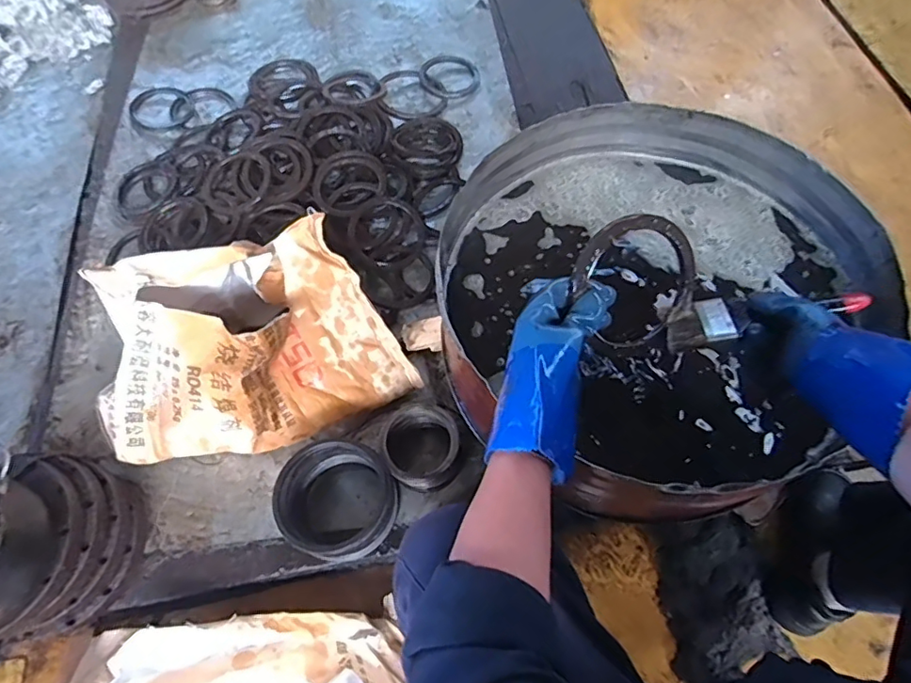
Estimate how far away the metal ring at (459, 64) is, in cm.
131.7
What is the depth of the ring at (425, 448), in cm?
86.7
